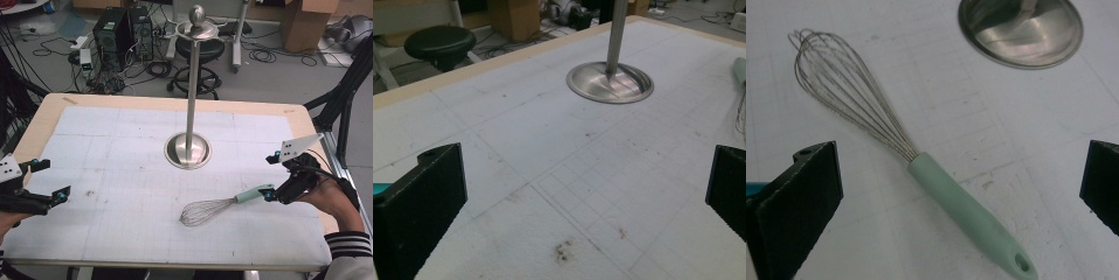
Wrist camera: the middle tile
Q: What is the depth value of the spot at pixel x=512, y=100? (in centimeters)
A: 39.3 cm
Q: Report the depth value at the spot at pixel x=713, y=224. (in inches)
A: 9.2 in
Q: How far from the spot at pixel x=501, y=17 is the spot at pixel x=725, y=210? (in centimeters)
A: 251.2 cm
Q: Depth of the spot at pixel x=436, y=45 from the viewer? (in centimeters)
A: 110.4 cm
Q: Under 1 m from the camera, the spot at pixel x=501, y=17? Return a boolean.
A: False
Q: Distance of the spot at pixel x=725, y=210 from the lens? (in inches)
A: 3.3 in
